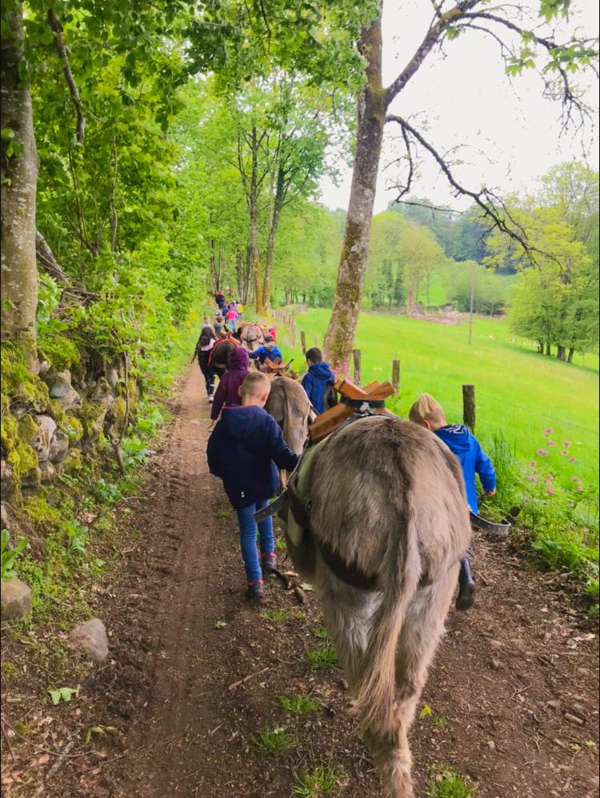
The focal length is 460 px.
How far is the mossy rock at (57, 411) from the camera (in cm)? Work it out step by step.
Opposite edges: (50, 399), (62, 423)
Real size ≈ 24.7 cm
Size in the image = √((62 − 50)² + (423 − 399)²) = 27 px
Depth = focal length × real size ÷ size in the image = 460 × 24.7 ÷ 27 = 420.8 cm
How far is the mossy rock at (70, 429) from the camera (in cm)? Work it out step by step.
Opposite edges: (64, 415), (80, 440)
Real size ≈ 28.7 cm
Size in the image = √((80 − 64)² + (440 − 415)²) = 30 px
Depth = focal length × real size ÷ size in the image = 460 × 28.7 ÷ 30 = 440.1 cm
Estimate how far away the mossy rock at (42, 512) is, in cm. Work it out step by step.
Opposite edges: (23, 511), (59, 511)
Real size ≈ 28.9 cm
Size in the image = 59 − 23 = 36 px
Depth = focal length × real size ÷ size in the image = 460 × 28.9 ÷ 36 = 369.3 cm
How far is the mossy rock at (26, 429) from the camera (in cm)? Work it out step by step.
Opposite edges: (28, 413), (29, 445)
Real size ≈ 24.6 cm
Size in the image = √((29 − 28)² + (445 − 413)²) = 32 px
Depth = focal length × real size ÷ size in the image = 460 × 24.6 ÷ 32 = 353.6 cm
